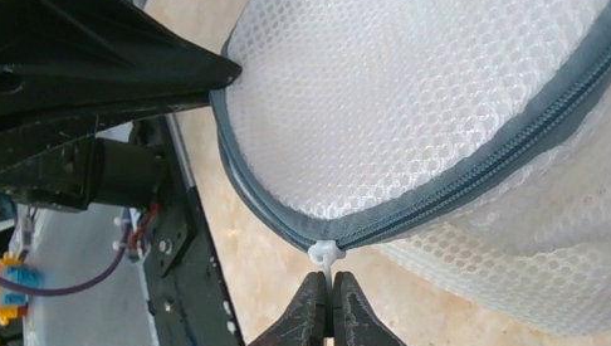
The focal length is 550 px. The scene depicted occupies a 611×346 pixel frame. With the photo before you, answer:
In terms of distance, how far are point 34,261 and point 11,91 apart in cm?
85.2

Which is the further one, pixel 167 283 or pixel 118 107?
pixel 167 283

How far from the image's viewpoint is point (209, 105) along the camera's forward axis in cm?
22.2

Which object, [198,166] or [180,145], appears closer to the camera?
[198,166]

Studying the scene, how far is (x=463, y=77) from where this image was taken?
0.134 meters

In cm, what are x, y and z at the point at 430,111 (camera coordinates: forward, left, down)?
(13.8, -3.2, -1.6)

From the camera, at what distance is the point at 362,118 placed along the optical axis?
158 mm

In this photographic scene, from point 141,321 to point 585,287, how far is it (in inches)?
18.61

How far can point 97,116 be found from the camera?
208 millimetres

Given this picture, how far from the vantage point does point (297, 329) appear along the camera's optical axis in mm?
100

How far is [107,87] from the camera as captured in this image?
0.659 feet

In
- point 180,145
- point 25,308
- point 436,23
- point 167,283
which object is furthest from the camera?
point 25,308

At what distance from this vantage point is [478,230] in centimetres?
13.6

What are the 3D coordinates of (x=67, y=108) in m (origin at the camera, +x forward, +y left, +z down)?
(0.202, 0.085, -0.023)

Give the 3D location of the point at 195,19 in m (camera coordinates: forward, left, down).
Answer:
(0.560, 0.108, -0.152)

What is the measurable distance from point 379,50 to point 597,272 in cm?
9.1

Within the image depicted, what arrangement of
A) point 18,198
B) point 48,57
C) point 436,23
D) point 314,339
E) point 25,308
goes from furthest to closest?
1. point 25,308
2. point 18,198
3. point 48,57
4. point 436,23
5. point 314,339

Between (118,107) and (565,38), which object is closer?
(565,38)

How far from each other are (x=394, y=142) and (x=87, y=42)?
0.125 metres

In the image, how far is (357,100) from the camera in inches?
6.44

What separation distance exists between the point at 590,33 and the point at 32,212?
1.050 meters

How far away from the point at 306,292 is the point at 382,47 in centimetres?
8.1

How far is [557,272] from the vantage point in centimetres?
15.1
